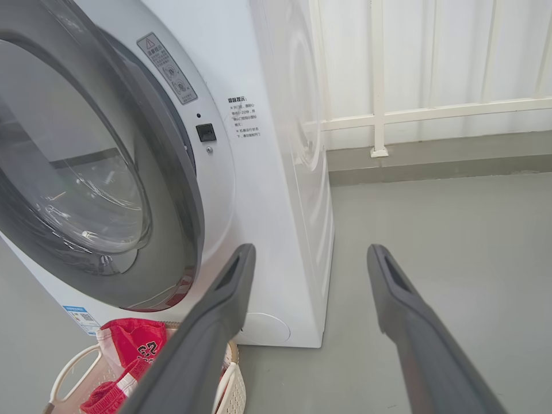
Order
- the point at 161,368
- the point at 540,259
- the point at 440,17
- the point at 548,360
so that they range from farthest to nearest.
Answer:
1. the point at 440,17
2. the point at 540,259
3. the point at 548,360
4. the point at 161,368

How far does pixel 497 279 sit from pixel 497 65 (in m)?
0.882

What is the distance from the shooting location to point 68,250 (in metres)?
0.516

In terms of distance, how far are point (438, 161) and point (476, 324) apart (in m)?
0.735

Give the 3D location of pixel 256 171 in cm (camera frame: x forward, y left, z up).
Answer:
(38.0, 2.5, 4.7)

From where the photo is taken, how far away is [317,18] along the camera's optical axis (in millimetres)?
1079

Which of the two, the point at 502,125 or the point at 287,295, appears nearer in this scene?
the point at 287,295

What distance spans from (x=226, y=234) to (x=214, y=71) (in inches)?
8.98

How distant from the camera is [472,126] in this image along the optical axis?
121.3 centimetres

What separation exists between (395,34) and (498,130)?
63.2 centimetres

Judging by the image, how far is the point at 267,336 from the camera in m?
0.566

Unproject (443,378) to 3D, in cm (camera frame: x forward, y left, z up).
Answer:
(5.5, -3.7, -3.8)

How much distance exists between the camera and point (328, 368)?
1.763 feet

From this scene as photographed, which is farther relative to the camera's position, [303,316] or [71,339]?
[71,339]

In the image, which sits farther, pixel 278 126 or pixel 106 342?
pixel 106 342

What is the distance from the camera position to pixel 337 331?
60.8 cm

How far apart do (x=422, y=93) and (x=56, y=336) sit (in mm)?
1532

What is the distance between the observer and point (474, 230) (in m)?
0.806

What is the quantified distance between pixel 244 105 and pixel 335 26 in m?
1.016

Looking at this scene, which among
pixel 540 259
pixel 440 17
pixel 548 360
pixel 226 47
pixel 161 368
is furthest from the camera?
pixel 440 17

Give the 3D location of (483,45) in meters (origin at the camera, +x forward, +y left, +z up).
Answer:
(1.011, -0.774, 0.610)

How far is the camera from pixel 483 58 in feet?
3.378

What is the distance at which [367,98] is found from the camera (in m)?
1.213
